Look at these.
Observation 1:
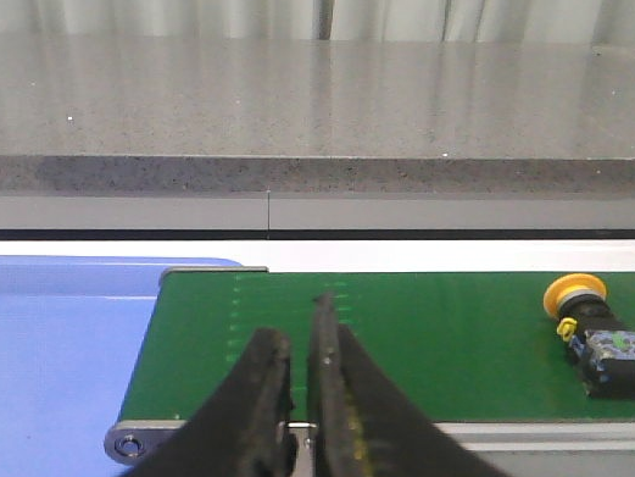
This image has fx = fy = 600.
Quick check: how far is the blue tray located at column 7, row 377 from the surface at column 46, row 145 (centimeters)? 25.1cm
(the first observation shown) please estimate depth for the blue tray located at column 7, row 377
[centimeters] 42.9cm
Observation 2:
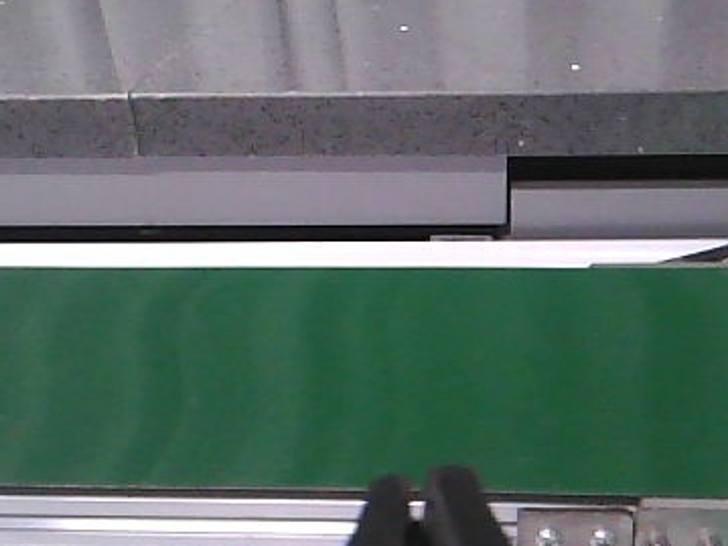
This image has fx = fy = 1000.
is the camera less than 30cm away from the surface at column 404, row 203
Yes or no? no
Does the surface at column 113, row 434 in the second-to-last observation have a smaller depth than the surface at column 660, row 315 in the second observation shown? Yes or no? yes
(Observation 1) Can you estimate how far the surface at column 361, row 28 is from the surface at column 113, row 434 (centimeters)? 93.8cm
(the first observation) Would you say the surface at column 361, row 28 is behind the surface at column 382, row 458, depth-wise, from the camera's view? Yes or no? yes
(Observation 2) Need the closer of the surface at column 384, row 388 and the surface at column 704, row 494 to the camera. the surface at column 704, row 494
